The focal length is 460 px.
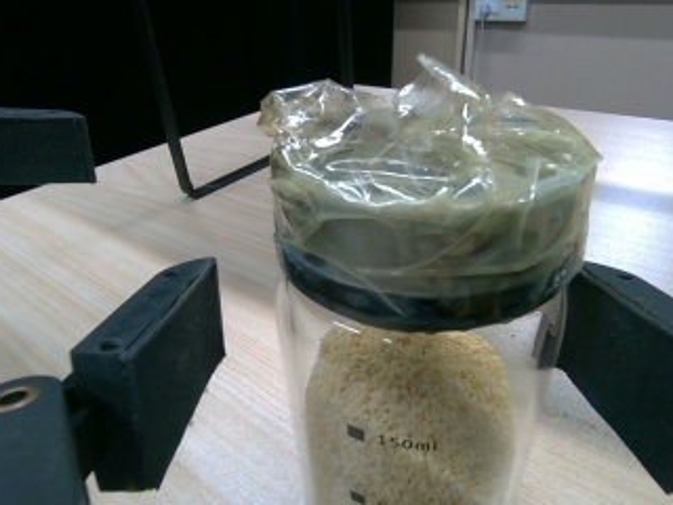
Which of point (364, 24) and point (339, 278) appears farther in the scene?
point (364, 24)

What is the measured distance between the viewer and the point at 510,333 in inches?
2.82

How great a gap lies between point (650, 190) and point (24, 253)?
15.68 inches

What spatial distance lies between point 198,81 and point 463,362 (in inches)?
53.07

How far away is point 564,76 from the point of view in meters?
1.447

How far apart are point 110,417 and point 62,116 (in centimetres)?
12.1

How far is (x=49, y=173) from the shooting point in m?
0.154

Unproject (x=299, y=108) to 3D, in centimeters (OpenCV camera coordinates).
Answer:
(-0.6, -2.3, 7.4)

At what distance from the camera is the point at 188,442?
15.6 cm

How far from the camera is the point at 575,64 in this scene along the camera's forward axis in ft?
4.631

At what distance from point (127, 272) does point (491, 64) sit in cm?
161.4

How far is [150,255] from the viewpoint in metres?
0.263

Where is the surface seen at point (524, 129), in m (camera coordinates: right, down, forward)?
(0.027, -0.018, 0.065)

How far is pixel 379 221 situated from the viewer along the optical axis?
6.0 centimetres

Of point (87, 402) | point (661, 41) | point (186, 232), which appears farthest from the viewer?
point (661, 41)

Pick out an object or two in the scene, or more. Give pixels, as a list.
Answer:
- clear glass jar (430, 348)

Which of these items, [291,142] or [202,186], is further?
[202,186]

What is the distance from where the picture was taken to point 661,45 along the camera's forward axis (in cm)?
125.7
